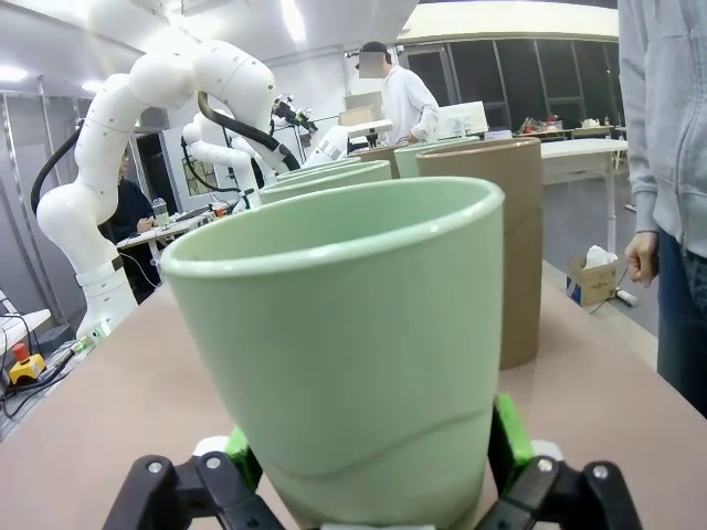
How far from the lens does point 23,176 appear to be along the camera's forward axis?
9.918ft

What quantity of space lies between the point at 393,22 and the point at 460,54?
150.8cm

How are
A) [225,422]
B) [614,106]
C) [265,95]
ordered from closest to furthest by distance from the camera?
1. [225,422]
2. [265,95]
3. [614,106]

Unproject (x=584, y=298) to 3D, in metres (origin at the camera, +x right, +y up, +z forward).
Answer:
(1.334, -0.114, 2.002)

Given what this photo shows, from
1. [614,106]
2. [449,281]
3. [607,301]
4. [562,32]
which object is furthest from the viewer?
[614,106]

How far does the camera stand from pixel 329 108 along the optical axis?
564.5cm

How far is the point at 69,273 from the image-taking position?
12.659 ft

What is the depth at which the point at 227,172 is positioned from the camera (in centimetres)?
261.5

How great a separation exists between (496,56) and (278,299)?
7.175m

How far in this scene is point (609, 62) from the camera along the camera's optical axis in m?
5.552

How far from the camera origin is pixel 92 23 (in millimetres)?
2812

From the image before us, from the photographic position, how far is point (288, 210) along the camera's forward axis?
122 millimetres

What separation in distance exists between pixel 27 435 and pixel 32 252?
4.125 meters

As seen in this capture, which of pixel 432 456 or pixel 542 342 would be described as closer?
pixel 432 456

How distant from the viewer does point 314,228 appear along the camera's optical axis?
0.126 m

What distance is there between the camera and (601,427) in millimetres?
195

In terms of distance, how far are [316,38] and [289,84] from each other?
85.4 cm

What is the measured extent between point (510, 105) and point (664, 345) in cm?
664.5

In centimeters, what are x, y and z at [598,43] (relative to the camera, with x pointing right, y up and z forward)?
(456.4, 437.4, 540.2)

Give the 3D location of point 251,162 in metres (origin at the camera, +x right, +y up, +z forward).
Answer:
(-0.632, 0.723, 2.341)

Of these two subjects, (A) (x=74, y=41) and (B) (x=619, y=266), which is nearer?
(B) (x=619, y=266)

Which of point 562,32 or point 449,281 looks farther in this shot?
point 562,32

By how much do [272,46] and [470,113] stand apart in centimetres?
295.7
